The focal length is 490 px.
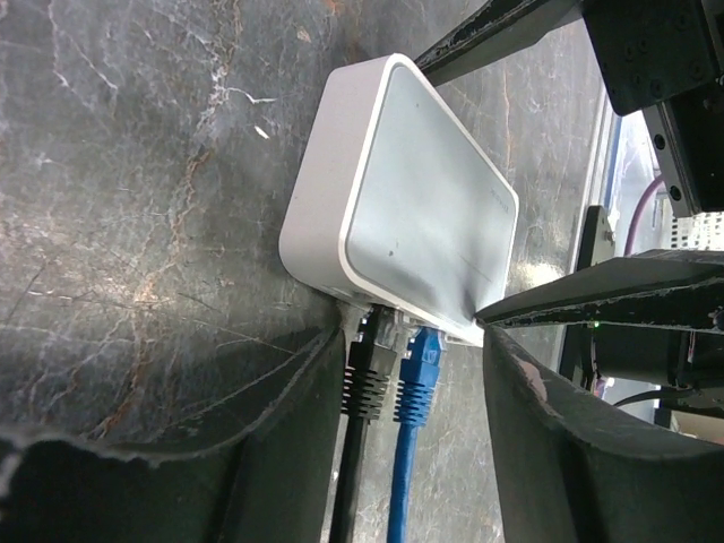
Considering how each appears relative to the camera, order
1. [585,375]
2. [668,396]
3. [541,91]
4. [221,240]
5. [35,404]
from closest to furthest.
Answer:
[35,404] → [221,240] → [541,91] → [668,396] → [585,375]

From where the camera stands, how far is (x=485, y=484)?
0.248 meters

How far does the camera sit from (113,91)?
10.3 centimetres

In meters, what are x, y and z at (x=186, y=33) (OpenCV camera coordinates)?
(-0.039, -0.053, 0.114)

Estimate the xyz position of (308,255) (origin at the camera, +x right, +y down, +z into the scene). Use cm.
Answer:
(-1.3, -0.4, 12.9)

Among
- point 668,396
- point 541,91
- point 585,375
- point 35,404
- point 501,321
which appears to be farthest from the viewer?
point 585,375

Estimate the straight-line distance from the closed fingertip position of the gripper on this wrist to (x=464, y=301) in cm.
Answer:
3.3

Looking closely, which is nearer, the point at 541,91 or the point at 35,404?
the point at 35,404

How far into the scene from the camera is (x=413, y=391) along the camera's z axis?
0.513ft

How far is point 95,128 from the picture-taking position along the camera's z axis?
0.101 m

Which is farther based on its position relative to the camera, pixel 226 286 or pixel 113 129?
pixel 226 286

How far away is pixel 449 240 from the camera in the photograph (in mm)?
162

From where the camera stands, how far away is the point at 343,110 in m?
0.137

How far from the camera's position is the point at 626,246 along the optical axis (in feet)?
1.544

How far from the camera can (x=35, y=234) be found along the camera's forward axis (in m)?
0.094

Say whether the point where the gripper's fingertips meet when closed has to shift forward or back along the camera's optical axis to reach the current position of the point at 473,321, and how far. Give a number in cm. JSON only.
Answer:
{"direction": "forward", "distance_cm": 3.0}

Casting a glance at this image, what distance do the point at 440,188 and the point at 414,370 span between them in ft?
0.195

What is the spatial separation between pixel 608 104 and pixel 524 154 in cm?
21.0

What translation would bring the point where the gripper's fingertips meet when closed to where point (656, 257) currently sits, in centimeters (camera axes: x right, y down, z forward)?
(8.5, -2.4, 0.7)

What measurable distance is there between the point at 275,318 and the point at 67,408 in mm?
52

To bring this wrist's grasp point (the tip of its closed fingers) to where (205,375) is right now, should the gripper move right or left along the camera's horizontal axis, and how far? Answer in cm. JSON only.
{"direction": "left", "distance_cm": 5.2}

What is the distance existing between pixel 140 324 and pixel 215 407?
3.1 cm

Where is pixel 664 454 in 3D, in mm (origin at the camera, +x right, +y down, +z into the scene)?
(28, 17, 41)

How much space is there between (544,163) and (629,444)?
0.267m

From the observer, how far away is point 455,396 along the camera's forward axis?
219 mm
